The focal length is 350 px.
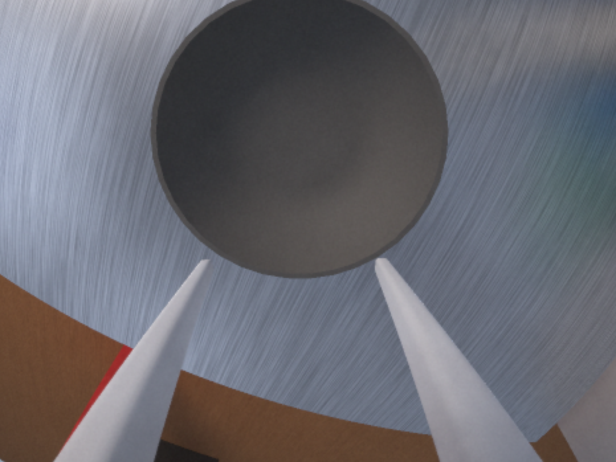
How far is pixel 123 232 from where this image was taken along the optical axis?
20.3 cm

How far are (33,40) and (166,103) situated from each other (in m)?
0.127

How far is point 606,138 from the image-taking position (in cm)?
17.6

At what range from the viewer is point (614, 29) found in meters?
0.145

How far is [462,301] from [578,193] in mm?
113

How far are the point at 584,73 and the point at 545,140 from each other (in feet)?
0.190

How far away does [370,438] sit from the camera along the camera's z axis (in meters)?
1.571

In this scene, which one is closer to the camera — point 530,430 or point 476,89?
point 476,89

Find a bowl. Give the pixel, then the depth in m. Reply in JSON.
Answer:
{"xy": [300, 133], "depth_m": 0.176}

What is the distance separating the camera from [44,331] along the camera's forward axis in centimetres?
133.8

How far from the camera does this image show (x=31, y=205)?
0.643 ft

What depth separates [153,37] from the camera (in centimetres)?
15.8

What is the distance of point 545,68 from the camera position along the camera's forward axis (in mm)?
161

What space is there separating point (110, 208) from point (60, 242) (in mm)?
58

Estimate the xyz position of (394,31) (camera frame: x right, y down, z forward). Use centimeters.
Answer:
(3.8, -8.6, 13.1)

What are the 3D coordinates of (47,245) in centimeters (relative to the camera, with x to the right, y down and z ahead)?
(-19.2, 1.3, 20.8)
